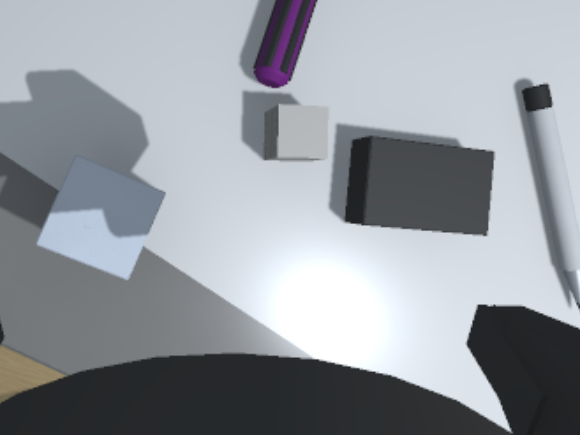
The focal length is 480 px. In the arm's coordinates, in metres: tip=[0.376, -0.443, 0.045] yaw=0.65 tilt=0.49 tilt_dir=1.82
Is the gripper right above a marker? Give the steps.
Marker: at (556, 187)
Where the gripper would land: (179, 248)
Offset right in the picture ~ 0.205 m
Offset up in the picture ~ 0.031 m
Picture right, in the arm's axes = (cos(yaw), sin(yaw)) = (cos(0.65), sin(0.65)) = (0.796, 0.605)
Picture up, in the arm's axes = (-sin(yaw), cos(yaw)) = (-0.605, 0.796)
Move = offset right * picture right + offset up * picture up = 0.205 * (0.796, 0.605) + 0.031 * (-0.605, 0.796) = (0.144, 0.149) m
Target = tip + move = (0.376, -0.443) + (0.144, 0.149) = (0.520, -0.294) m
Distance to move = sqrt(0.144**2 + 0.149**2) = 0.207 m
Lined up (within 0.02 m)? 0.207 >= 0.02, so no
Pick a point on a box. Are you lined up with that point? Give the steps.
Box: at (418, 185)
Where the gripper would land: (179, 248)
Offset right in the picture ~ 0.115 m
Offset up in the picture ~ 0.031 m
Picture right, in the arm's axes = (cos(yaw), sin(yaw)) = (cos(0.65), sin(0.65)) = (0.796, 0.605)
Picture up, in the arm's axes = (-sin(yaw), cos(yaw)) = (-0.605, 0.796)
Move = offset right * picture right + offset up * picture up = 0.115 * (0.796, 0.605) + 0.031 * (-0.605, 0.796) = (0.073, 0.094) m
Target = tip + move = (0.376, -0.443) + (0.073, 0.094) = (0.449, -0.349) m
Distance to move = sqrt(0.073**2 + 0.094**2) = 0.119 m
Lined up (within 0.02 m)? 0.119 >= 0.02, so no
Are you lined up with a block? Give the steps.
Block: at (101, 217)
Where the gripper would land: (179, 248)
Offset right in the picture ~ -0.034 m
Offset up in the picture ~ 0.017 m
Picture right, in the arm's axes = (cos(yaw), sin(yaw)) = (cos(0.65), sin(0.65)) = (0.796, 0.605)
Picture up, in the arm's axes = (-sin(yaw), cos(yaw)) = (-0.605, 0.796)
Move = offset right * picture right + offset up * picture up = -0.034 * (0.796, 0.605) + 0.017 * (-0.605, 0.796) = (-0.037, -0.007) m
Target = tip + move = (0.376, -0.443) + (-0.037, -0.007) = (0.339, -0.450) m
Distance to move = sqrt((-0.037)**2 + (-0.007)**2) = 0.038 m
Lined up (within 0.02 m)? 0.038 >= 0.02, so no
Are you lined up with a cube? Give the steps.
Cube: at (297, 132)
Where the gripper would land: (179, 248)
Offset right in the picture ~ 0.052 m
Offset up in the picture ~ 0.055 m
Picture right, in the arm's axes = (cos(yaw), sin(yaw)) = (cos(0.65), sin(0.65)) = (0.796, 0.605)
Picture up, in the arm's axes = (-sin(yaw), cos(yaw)) = (-0.605, 0.796)
Move = offset right * picture right + offset up * picture up = 0.052 * (0.796, 0.605) + 0.055 * (-0.605, 0.796) = (0.008, 0.075) m
Target = tip + move = (0.376, -0.443) + (0.008, 0.075) = (0.384, -0.368) m
Distance to move = sqrt(0.008**2 + 0.075**2) = 0.075 m
Lined up (within 0.02 m)? 0.075 >= 0.02, so no
